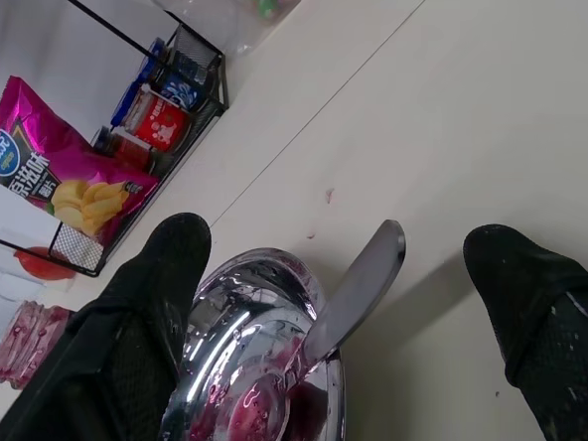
How far do you reckon the point at (x=253, y=370) is from the point at (x=304, y=7)? Measure in cm. Round it. Spell it out.
thirty-four centimetres
What's the camera depth reading for the point at (x=414, y=104)? Measure in cm. Round it. Spell it out.
seventeen centimetres
How far back from the lens is the point at (x=368, y=152)? Measure in cm. Round it. Spell it out.
eighteen centimetres
How far into the scene is the point at (x=304, y=7), counting from the camera? Measure in cm. Round it. Spell it out.
thirty-eight centimetres
Could you figure out which of the point at (x=444, y=334) and the point at (x=22, y=265) is farther away?
the point at (x=22, y=265)
Does the point at (x=253, y=370) lie farther from the camera than the point at (x=183, y=36)?
no
